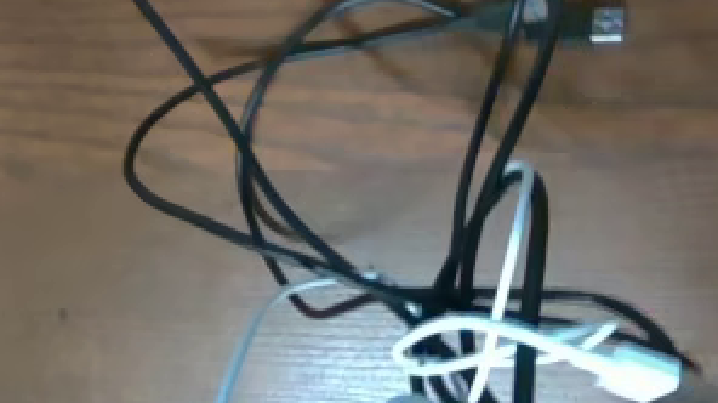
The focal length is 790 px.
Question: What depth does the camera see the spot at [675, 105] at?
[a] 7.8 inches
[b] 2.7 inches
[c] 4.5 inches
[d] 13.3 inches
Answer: [d] 13.3 inches

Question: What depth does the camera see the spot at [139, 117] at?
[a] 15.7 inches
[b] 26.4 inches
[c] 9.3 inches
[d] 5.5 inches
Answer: [a] 15.7 inches

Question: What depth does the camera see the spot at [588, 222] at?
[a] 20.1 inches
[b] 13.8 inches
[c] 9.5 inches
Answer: [b] 13.8 inches

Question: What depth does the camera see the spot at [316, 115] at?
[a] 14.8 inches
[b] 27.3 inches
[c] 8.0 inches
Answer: [a] 14.8 inches

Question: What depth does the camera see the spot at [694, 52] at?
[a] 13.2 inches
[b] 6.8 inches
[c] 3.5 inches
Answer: [a] 13.2 inches

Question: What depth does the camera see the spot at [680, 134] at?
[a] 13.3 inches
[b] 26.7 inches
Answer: [a] 13.3 inches

